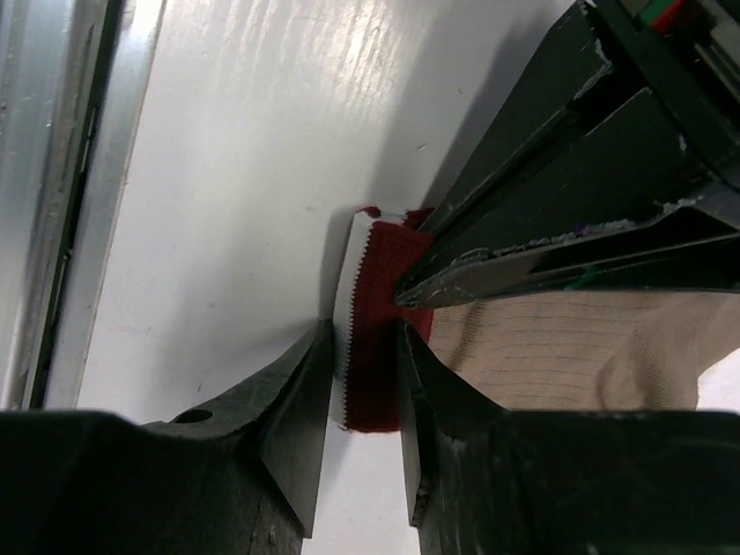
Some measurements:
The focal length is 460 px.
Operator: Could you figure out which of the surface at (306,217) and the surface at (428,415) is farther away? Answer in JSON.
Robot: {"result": "surface at (306,217)"}
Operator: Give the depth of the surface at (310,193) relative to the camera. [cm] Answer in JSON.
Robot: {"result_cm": 13.5}
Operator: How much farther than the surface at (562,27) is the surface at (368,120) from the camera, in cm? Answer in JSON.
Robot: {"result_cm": 3.6}
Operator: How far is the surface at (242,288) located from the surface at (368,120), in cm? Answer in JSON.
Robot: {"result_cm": 6.3}
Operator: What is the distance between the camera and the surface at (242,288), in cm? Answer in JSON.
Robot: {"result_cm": 13.9}
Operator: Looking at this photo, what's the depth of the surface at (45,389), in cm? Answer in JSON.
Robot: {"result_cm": 13.2}
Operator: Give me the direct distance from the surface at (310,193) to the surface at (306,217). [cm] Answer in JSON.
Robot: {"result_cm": 0.7}
